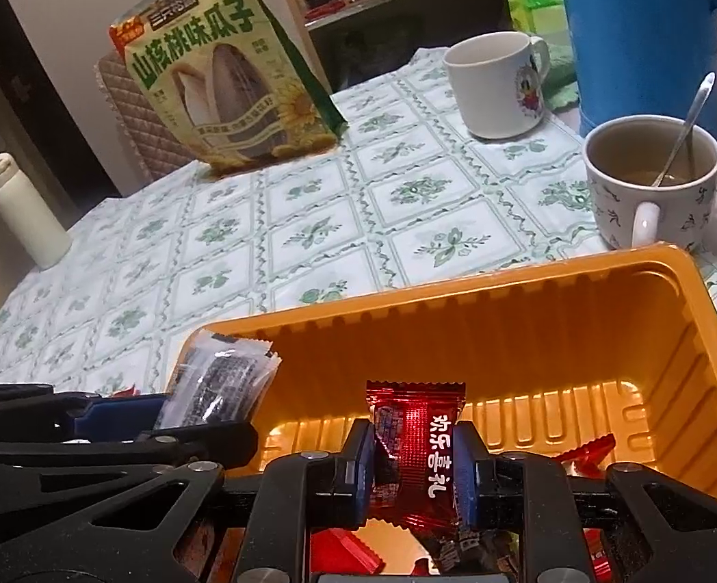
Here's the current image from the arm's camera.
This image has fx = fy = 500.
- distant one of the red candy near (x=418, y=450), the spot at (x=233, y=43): the spot at (x=233, y=43)
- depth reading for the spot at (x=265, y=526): 7.0 cm
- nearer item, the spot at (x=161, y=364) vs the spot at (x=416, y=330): the spot at (x=416, y=330)
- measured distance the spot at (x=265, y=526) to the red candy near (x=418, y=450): 7.1 cm
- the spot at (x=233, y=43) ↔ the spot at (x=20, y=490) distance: 48.6 cm
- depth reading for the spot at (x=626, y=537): 6.7 cm
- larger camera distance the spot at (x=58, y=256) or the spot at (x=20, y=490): the spot at (x=58, y=256)
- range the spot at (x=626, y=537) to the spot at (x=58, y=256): 79.2 cm
